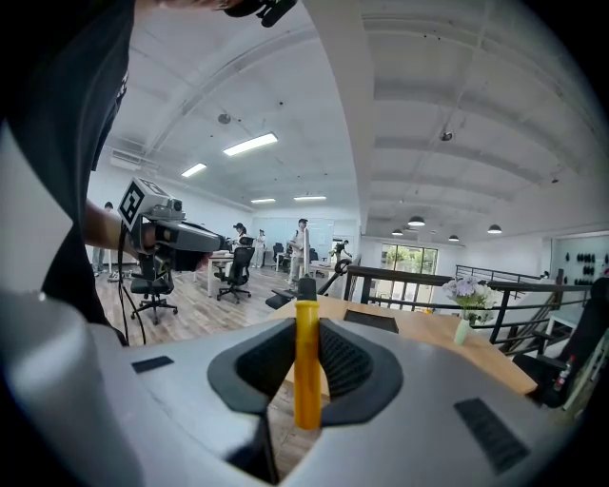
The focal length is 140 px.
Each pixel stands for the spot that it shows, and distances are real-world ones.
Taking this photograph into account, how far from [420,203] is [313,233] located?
460.9cm

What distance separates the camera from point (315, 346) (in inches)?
3.78

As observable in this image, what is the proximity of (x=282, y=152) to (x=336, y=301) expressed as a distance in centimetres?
412.8

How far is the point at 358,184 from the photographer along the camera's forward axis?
2.043 meters

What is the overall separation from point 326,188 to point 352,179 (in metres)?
1.201

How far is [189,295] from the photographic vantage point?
88.76 inches

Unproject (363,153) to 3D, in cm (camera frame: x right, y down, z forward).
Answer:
(61.6, -98.8, 131.6)

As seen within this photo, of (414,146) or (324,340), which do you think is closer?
(324,340)

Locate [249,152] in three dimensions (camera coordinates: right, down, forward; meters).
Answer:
(-1.645, -2.728, 3.593)

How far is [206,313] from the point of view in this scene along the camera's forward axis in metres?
1.813

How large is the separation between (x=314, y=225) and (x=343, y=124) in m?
3.954

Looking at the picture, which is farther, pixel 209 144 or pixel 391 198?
pixel 391 198

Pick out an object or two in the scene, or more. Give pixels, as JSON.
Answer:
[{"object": "screwdriver", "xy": [307, 380]}]

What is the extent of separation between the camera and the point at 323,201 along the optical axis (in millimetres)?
5824

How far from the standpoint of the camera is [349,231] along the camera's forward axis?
18.496 feet

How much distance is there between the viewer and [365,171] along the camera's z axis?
1.671m

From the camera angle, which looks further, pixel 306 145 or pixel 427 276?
pixel 306 145

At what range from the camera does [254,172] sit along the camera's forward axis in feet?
15.420
